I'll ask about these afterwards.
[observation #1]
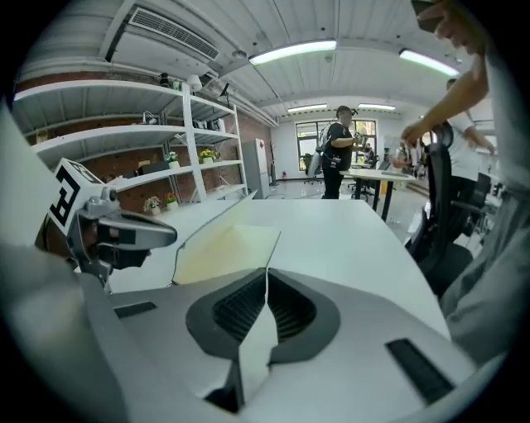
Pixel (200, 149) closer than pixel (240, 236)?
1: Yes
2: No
2
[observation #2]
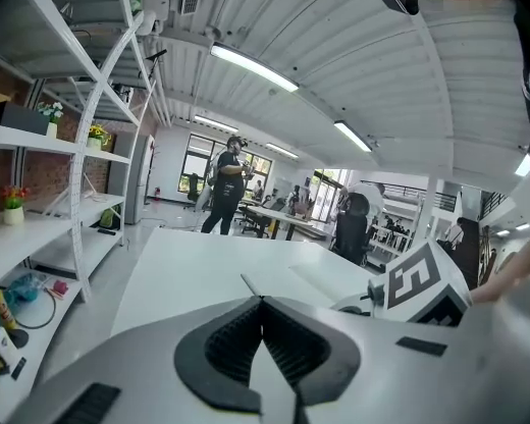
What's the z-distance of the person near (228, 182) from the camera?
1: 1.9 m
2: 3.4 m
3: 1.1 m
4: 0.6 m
1
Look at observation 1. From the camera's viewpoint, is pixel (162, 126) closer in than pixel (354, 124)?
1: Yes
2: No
1
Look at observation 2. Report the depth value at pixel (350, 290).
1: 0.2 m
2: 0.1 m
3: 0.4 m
3
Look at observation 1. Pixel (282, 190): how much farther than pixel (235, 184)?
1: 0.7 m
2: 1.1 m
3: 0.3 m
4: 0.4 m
2
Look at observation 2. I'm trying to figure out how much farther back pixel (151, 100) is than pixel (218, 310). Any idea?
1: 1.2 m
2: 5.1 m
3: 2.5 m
3
